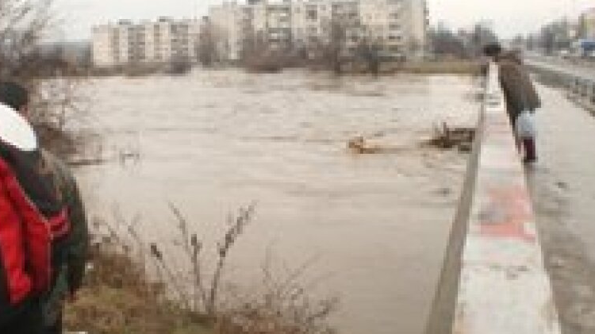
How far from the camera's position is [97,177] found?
22892mm

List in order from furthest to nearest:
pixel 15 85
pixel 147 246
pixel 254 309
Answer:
pixel 147 246 → pixel 254 309 → pixel 15 85

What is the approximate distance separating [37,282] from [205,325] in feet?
17.5

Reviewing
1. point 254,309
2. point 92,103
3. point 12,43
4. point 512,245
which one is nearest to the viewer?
point 512,245

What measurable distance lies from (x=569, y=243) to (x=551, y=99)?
87.4 ft

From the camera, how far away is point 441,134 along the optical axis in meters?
28.8

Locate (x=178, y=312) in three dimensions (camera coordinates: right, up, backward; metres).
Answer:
(-1.11, -1.37, -8.62)

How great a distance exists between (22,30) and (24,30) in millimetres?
53

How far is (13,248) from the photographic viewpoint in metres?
2.77

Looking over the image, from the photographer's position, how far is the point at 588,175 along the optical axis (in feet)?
44.6

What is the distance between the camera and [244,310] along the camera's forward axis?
29.1 feet

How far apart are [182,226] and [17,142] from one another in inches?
333

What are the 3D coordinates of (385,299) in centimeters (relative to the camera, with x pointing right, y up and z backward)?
(97, -146, -1018)

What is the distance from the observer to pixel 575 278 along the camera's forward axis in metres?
7.28

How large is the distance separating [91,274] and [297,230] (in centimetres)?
501

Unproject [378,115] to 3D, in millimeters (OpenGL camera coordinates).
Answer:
(3624, 2304, -41085)

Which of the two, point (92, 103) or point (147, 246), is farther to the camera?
point (92, 103)

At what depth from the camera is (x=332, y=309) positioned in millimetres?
9690

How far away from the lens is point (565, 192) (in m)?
11.9

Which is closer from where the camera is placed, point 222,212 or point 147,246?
point 147,246

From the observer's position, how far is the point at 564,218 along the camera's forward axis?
391 inches

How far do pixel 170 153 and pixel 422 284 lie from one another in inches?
716

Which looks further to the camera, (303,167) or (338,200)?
(303,167)
